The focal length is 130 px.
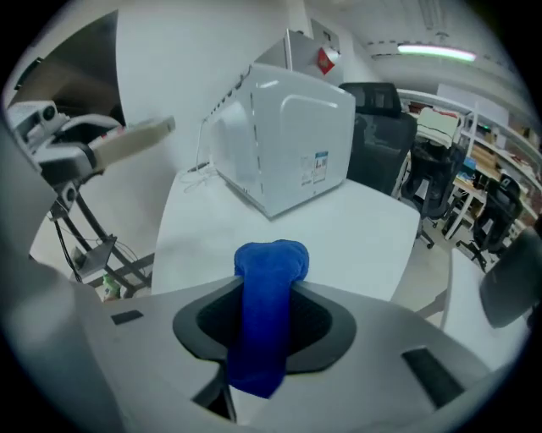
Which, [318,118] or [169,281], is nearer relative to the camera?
[169,281]

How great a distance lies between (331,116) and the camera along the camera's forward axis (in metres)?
0.21

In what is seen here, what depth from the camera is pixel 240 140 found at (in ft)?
0.68

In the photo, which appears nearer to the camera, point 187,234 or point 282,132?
point 282,132

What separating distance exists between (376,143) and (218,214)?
2.511 ft

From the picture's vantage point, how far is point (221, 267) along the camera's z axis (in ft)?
0.64

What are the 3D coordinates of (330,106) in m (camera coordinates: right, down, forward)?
(0.121, -0.217, 0.195)

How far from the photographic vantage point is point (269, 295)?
3.25 inches

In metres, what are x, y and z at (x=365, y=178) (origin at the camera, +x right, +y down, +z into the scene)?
(0.516, -0.193, 0.585)

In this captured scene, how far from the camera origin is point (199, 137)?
2.709 ft

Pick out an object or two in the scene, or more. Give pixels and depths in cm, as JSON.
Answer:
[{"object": "rolled blue cloth", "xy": [267, 317], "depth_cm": 7.6}]

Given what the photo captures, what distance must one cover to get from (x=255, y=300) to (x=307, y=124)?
0.26 metres

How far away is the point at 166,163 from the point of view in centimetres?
76.7

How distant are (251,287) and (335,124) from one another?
326mm

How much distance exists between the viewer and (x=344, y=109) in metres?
0.22

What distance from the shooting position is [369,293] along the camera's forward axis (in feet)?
0.44

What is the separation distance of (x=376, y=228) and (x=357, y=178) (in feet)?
1.74

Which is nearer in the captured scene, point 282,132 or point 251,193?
point 282,132
